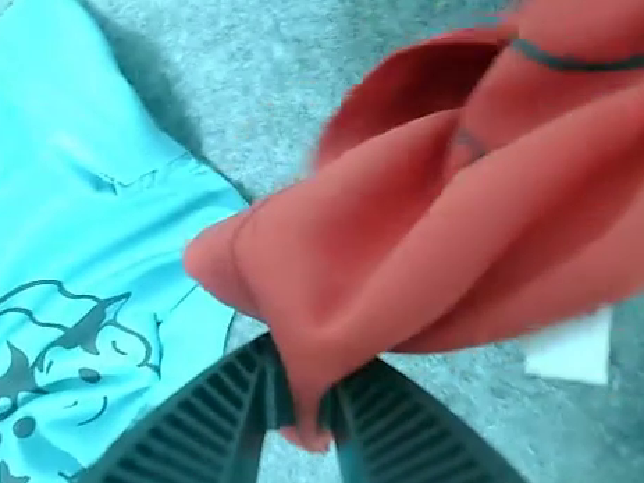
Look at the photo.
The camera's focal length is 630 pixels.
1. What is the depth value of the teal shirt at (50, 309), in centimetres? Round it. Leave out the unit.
29
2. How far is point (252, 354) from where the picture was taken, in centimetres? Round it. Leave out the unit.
12
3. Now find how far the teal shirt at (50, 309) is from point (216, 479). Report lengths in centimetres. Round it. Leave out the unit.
23
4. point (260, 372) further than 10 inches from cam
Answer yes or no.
no
